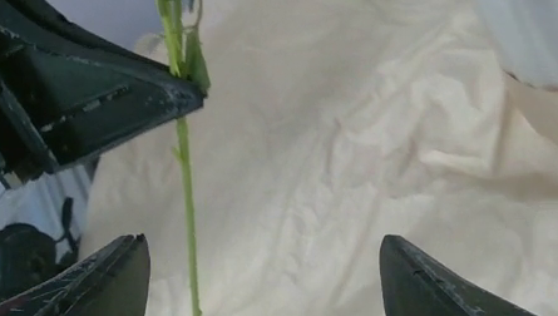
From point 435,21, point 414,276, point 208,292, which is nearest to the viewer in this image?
point 414,276

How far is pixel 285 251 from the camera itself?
0.450 metres

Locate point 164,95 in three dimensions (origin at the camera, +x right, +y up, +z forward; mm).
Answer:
(-56, 31, 268)

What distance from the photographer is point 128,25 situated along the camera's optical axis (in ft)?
2.375

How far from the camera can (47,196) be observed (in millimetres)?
701

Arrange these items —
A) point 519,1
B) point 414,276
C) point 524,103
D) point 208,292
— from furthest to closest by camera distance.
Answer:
point 208,292 → point 524,103 → point 519,1 → point 414,276

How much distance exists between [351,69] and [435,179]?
5.72 inches

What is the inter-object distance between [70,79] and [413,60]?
286 millimetres

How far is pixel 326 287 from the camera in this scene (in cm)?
41.4

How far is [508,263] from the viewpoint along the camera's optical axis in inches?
12.54

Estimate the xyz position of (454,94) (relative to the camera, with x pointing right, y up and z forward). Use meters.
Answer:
(0.134, 0.048, 0.415)

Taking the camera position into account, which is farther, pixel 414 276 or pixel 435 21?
pixel 435 21

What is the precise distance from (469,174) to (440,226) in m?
0.047

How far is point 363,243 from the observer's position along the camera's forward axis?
402 mm

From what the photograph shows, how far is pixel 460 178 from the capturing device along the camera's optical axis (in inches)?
14.72

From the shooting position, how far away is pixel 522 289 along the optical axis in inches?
12.17

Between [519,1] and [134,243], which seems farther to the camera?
[519,1]

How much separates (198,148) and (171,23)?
1.011 ft

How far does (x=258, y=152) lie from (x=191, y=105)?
0.786ft

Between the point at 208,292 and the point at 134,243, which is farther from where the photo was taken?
the point at 208,292

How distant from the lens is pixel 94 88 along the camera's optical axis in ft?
0.865

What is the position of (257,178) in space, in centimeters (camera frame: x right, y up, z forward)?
(-2.0, -1.9, 49.6)

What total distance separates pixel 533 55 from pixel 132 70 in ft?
0.657
